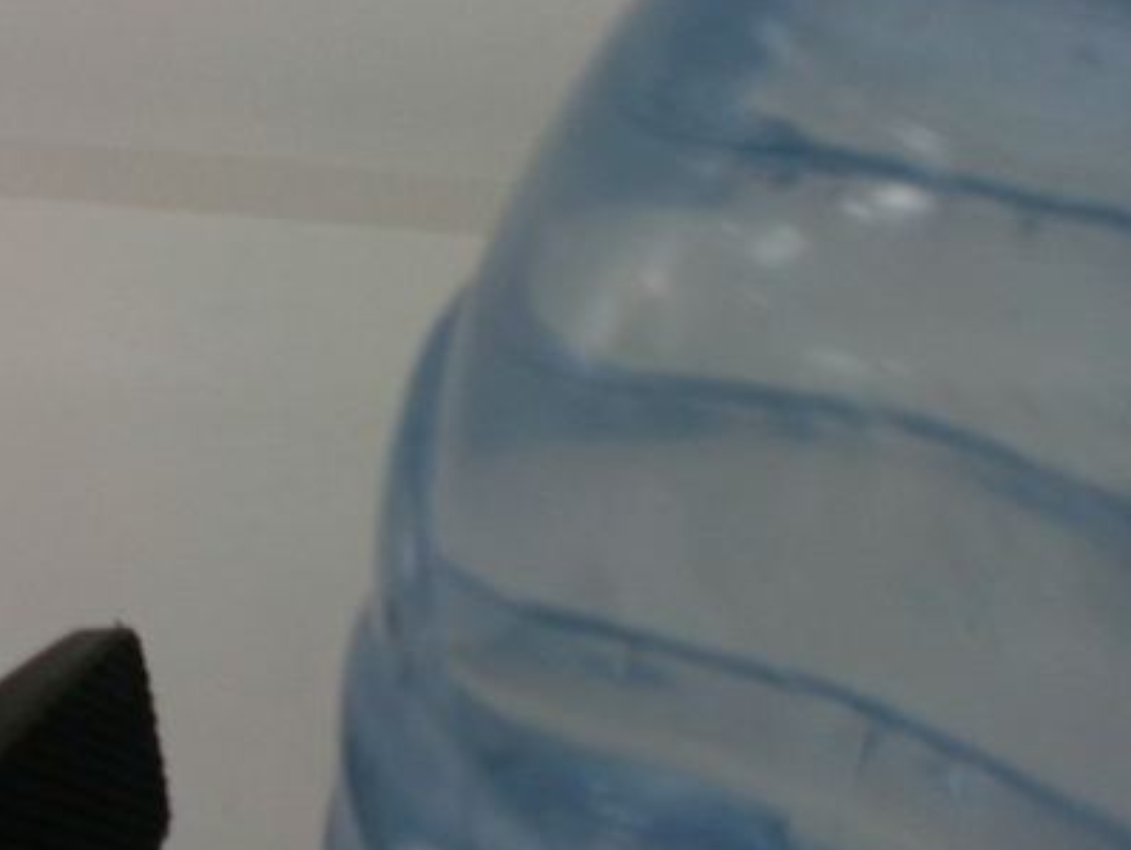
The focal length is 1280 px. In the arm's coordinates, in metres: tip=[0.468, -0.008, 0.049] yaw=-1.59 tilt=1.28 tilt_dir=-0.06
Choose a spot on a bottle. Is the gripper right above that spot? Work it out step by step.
Bottle: pixel (765, 450)
Where the gripper would land: below the image
Gap right in the image ≈ 0.041 m
Gap up in the image ≈ 0.128 m
Image right, in the arm's axes = (cos(yaw), sin(yaw)) = (cos(-1.59), sin(-1.59)) = (-0.019, -1.000)
Image up, in the arm's axes = (-sin(yaw), cos(yaw)) = (1.000, -0.019)
Move = gap right · image right + gap up · image up = 0.041 · (-0.019, -1.000) + 0.128 · (1.000, -0.019) = (0.127, -0.043) m
Target = tip + move = (0.468, -0.008) + (0.127, -0.043) = (0.595, -0.051) m
Distance to move = √(0.127² + (-0.043)²) = 0.134 m
Lined up (within 0.02 m)? 0.134 ≥ 0.02, so no
